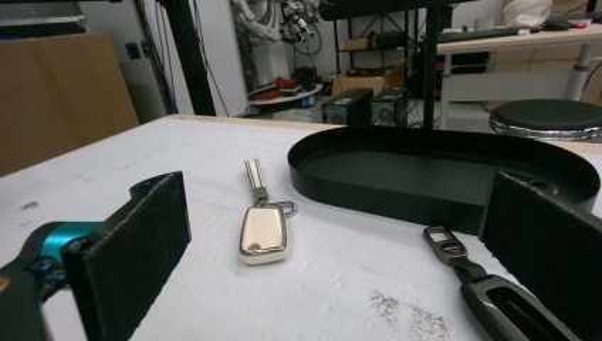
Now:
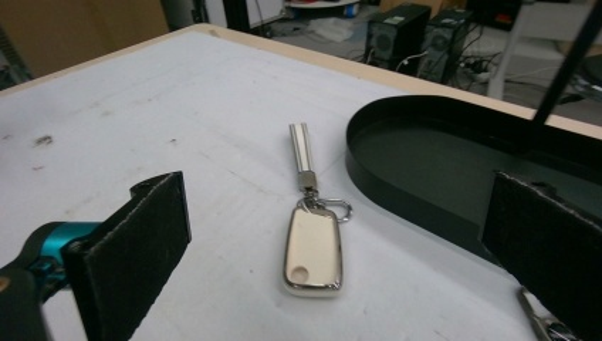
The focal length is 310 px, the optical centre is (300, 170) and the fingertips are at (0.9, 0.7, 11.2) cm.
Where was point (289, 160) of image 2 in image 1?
[246, 186]
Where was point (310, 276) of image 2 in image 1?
[261, 246]
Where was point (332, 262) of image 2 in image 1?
[279, 235]
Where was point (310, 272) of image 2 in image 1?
[261, 244]
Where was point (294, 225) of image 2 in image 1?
[248, 217]
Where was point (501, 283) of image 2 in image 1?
[413, 232]
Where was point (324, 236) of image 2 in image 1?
[272, 221]
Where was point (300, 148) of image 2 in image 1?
[253, 174]
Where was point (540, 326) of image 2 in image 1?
[437, 247]
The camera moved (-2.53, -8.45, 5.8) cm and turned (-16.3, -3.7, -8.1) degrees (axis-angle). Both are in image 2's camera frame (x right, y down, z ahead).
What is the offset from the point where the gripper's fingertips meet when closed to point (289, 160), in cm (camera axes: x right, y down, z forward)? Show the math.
Match in image 1: (246, 186)
Lens distortion: small
Without the rotation = (246, 186) rotated by (16.3, 3.7, 8.1) degrees = (270, 90)
Shift in y = 90 − 160 = -70 px
Pixels from centre = 90 − 170 = -80 px
Depth = (focal length × move down − pixels from centre × move ahead) / shift = (310 × (-8.45) − (-80) × 5.8) / (-70) = (-2619.5 − (-464)) / (-70) = -2155.5 / (-70) = 30.8 cm
Right of the camera = (x − centre x) × depth / focal length = (289 − 300) × 30.8 / 310 = -1.1 cm
Down from the camera = (y − centre y) × depth / focal length = (160 − 170) × 30.8 / 310 = -1.0 cm
Offset = (right, down, depth) − fingertips = (-1.1, -1.0, 30.8) − (0.9, 0.7, 11.2) = (-2.0, -1.7, 19.6) cm
Between the fingers? no
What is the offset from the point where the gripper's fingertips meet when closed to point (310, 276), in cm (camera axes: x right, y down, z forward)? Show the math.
Match in image 1: (261, 246)
Lens distortion: small
Without the rotation = (261, 246) rotated by (16.3, 3.7, 8.1) degrees = (278, 152)
Shift in y = 152 − 276 = -124 px
Pixels from centre = 152 − 170 = -18 px
Depth = (focal length × move down − pixels from centre × move ahead) / shift = (310 × (-8.45) − (-18) × 5.8) / (-124) = (-2619.5 − (-104.4)) / (-124) = -2515.1 / (-124) = 20.3 cm
Right of the camera = (x − centre x) × depth / focal length = (310 − 300) × 20.3 / 310 = 0.7 cm
Down from the camera = (y − centre y) × depth / focal length = (276 − 170) × 20.3 / 310 = 6.9 cm
Offset = (right, down, depth) − fingertips = (0.7, 6.9, 20.3) − (0.9, 0.7, 11.2) = (-0.2, 6.2, 9.1) cm
Between the fingers? no
